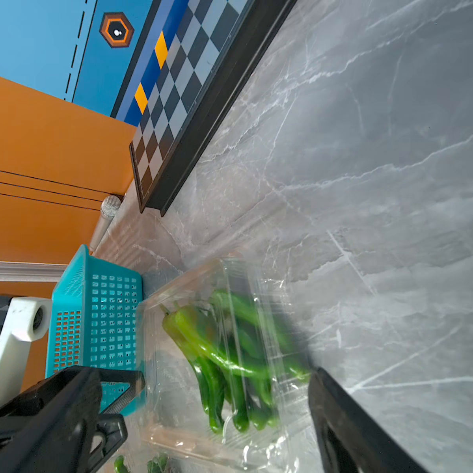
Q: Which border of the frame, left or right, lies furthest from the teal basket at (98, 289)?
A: right
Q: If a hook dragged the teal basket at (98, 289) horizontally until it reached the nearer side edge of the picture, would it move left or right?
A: left
